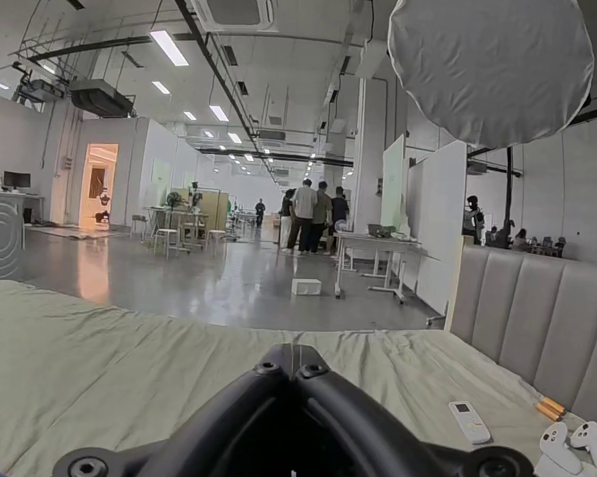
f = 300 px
Pixel <49, 127> appears at a camera distance of 5.48 m.
Looking at pixel <311, 154> and pixel <227, 273>, the one further back is pixel <311, 154>.
The camera sees pixel <308, 293> at a depth of 3.42 m.
In this image, the depth of pixel <93, 412> is roughly 0.42 m.
Measured from the camera, pixel <36, 228> is 5.15 m away.
